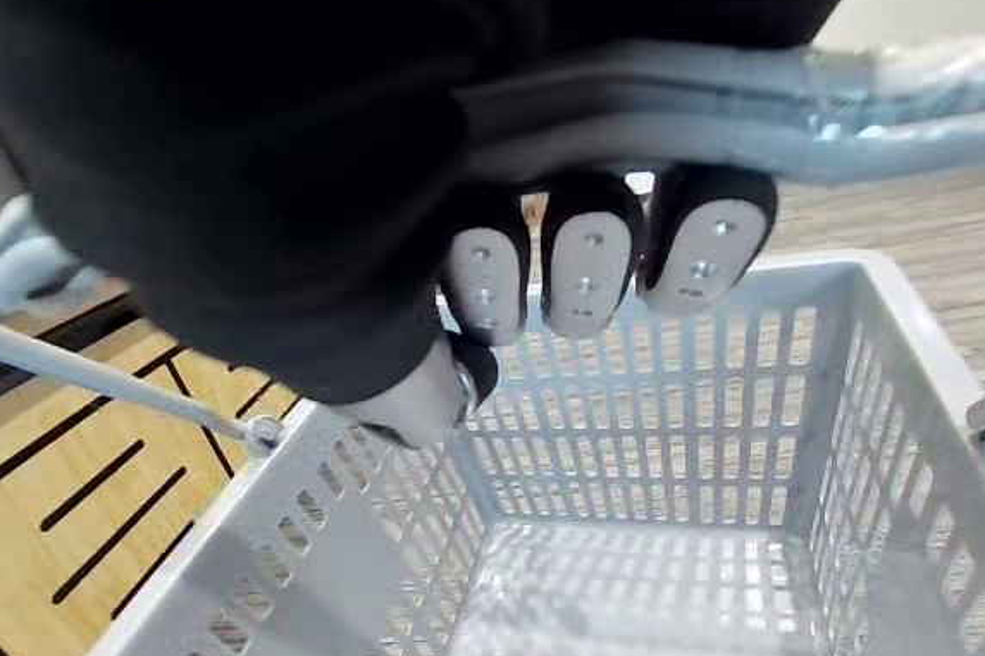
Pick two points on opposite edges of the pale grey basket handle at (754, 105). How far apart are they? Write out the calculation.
Real size ≈ 1.4 cm
Edge pixels: (752, 52), (757, 171)
Apparent size = √((757 − 752)² + (171 − 52)²) = 119 px
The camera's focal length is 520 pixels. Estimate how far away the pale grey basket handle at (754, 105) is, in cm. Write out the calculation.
Distance = focal length × real size ÷ apparent size = 520 × 1.4 ÷ 119 = 6.1 cm
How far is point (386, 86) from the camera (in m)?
0.051
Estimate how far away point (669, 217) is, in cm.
7.8
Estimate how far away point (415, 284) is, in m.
0.071
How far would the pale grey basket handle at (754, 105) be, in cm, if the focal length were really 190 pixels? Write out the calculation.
Distance = focal length × real size ÷ apparent size = 190 × 1.4 ÷ 119 = 2.2 cm
